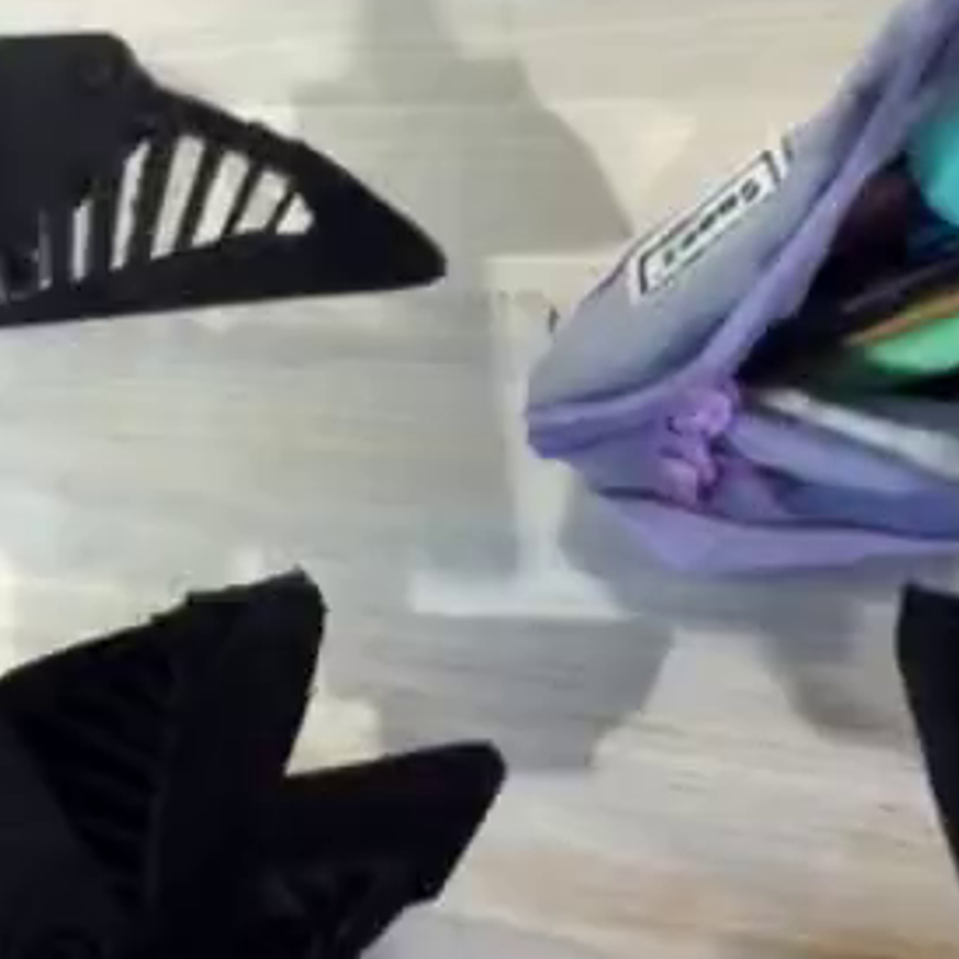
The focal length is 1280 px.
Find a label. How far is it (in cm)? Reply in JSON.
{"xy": [712, 218], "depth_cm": 23.6}
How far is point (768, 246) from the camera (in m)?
0.200
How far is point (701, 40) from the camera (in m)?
0.280
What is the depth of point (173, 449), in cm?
36.2
